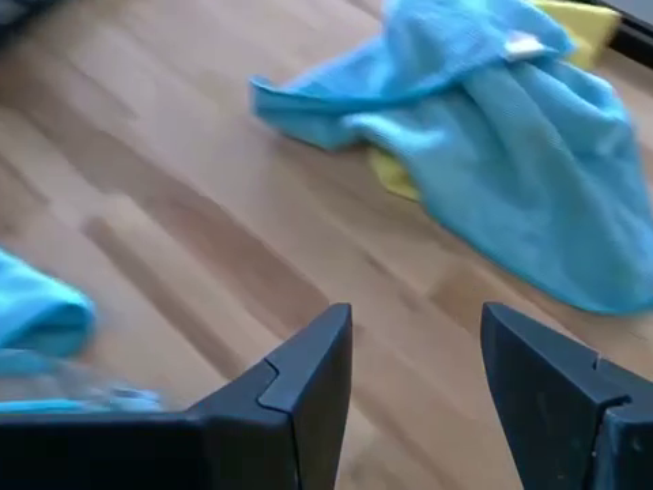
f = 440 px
Query: With x increasing rightward, is the step dx from the image centre to the teal towel at <504, 127> positive?
Result: yes
Query: Would the part of the teal towel at <504, 127> be in the half of this photo touching the neighbouring image if the neighbour went on the left?
Result: no
